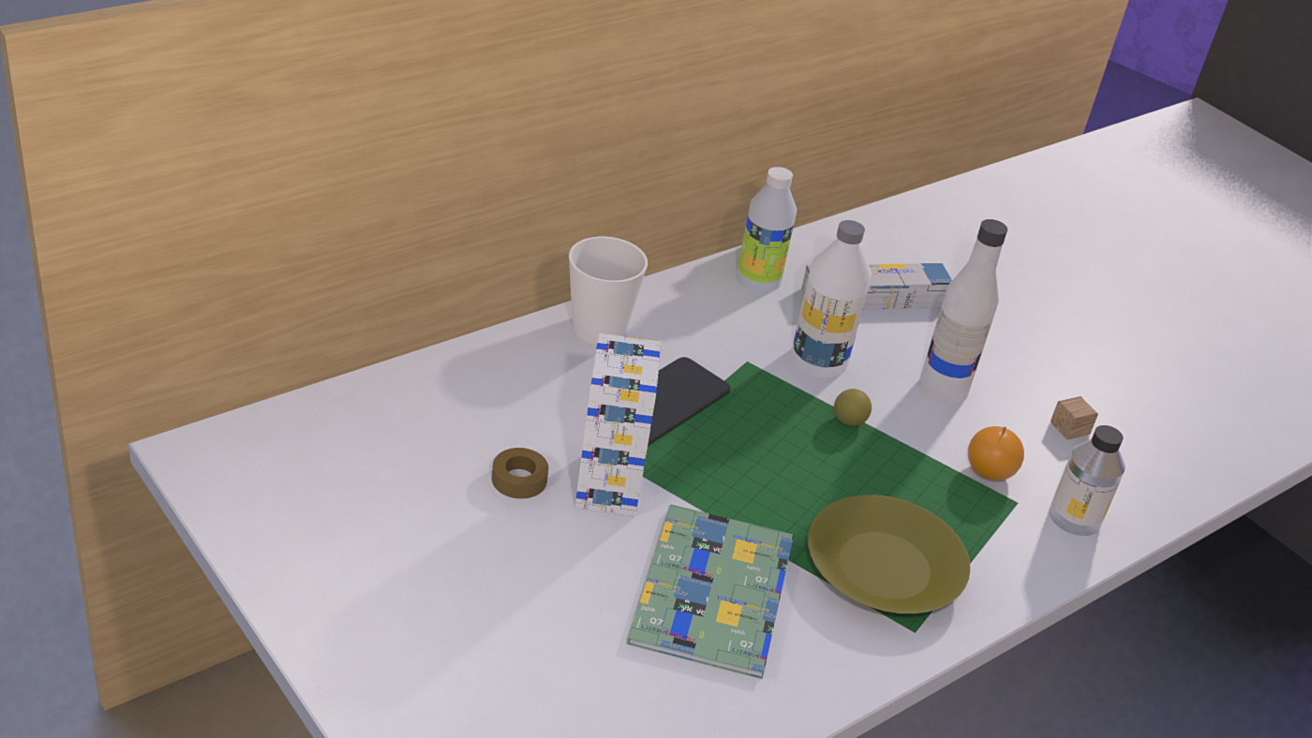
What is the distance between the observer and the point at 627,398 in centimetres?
149.5

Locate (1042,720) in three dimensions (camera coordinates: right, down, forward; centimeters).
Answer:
(57.3, 52.2, 228.2)

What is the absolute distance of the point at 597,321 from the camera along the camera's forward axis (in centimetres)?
178.4

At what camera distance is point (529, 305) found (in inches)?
84.08

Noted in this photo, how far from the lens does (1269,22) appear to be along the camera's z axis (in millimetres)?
2396

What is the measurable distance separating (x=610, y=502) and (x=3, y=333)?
1.54 metres

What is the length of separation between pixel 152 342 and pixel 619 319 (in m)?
0.54

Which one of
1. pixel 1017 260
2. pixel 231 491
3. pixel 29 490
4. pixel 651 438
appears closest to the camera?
pixel 231 491

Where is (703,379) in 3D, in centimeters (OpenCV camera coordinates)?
(5.4, 1.2, 177.1)

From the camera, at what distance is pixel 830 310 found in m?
1.76

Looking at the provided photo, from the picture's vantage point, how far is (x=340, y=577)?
58.09 inches

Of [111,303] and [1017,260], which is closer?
[111,303]

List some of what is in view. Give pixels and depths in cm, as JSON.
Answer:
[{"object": "bottle", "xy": [1089, 482], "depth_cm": 161.4}, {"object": "box", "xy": [618, 423], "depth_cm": 151.6}]

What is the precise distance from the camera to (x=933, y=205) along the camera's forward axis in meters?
2.16

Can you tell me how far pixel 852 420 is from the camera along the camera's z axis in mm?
1730

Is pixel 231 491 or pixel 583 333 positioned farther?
pixel 583 333

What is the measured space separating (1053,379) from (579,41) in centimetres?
71.7

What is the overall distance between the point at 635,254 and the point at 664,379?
0.16 meters
